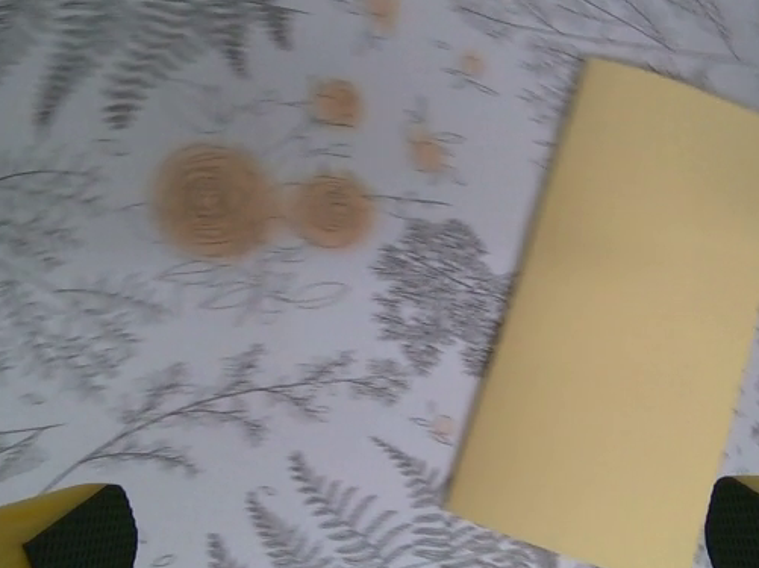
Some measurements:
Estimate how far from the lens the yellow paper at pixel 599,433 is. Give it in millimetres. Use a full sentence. From where the picture was taken, the yellow paper at pixel 599,433 is about 243 millimetres away.
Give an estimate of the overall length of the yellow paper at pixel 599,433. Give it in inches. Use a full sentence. Lengthwise, the yellow paper at pixel 599,433 comes in at around 8.2 inches.
